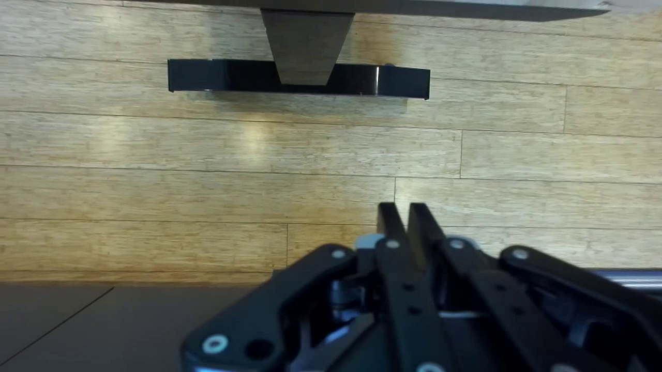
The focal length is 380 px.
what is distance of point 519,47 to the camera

1071 millimeters

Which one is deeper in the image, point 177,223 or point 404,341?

point 177,223

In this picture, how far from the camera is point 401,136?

1063 millimeters

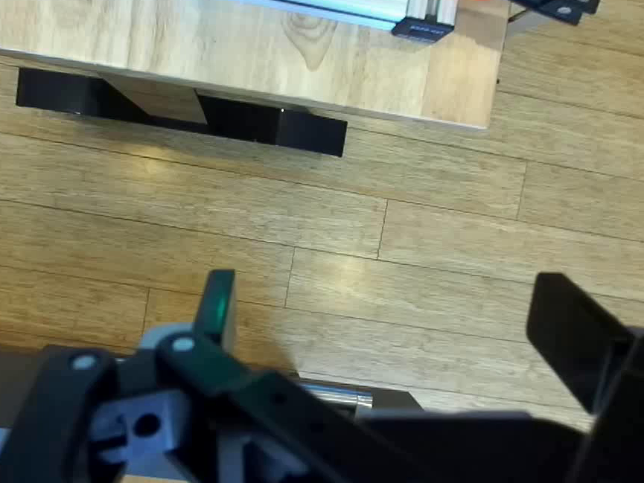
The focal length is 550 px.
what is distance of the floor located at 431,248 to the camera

1264 millimeters

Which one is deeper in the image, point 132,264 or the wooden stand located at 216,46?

point 132,264

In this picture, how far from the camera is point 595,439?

85 millimeters

